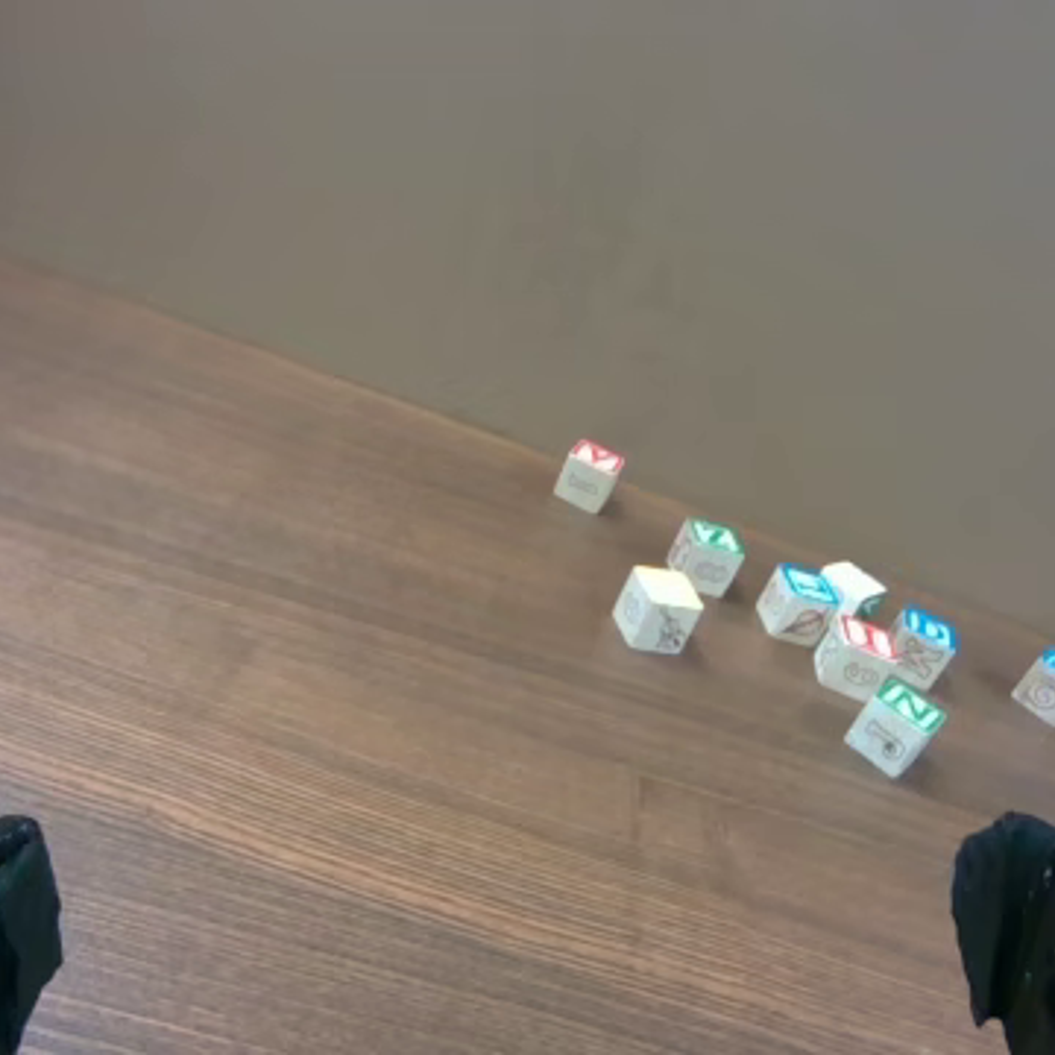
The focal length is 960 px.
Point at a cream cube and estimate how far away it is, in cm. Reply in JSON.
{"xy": [857, 660], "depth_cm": 48.7}
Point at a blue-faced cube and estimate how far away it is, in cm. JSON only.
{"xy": [798, 602], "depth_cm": 51.4}
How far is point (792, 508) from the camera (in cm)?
63.9
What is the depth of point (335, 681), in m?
0.371
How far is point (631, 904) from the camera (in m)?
0.327
